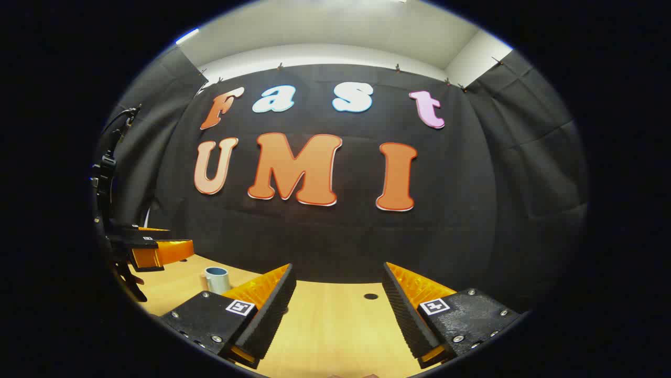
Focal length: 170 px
Input: Camera-wise, the point at x=454, y=233 or the upright cup at x=216, y=280, which is closer?
(A) the point at x=454, y=233 (B) the upright cup at x=216, y=280
Output: B
Input: Please report the distance between the lens and the black cloth wall at x=335, y=236.
(A) 578mm (B) 1169mm
Output: A
Input: How far away does the point at x=256, y=125 sit from the point where this was shot?
(A) 649mm (B) 2052mm (C) 1154mm (D) 3648mm
Output: A
Input: What's the length of the vector from the black cloth wall at x=335, y=236 to the upright cup at x=216, y=280?
(A) 65mm (B) 122mm (C) 228mm (D) 427mm
Output: D
Input: Quick check: how far is the point at x=268, y=195 from the point at x=408, y=189?
(A) 839mm (B) 519mm
Output: B
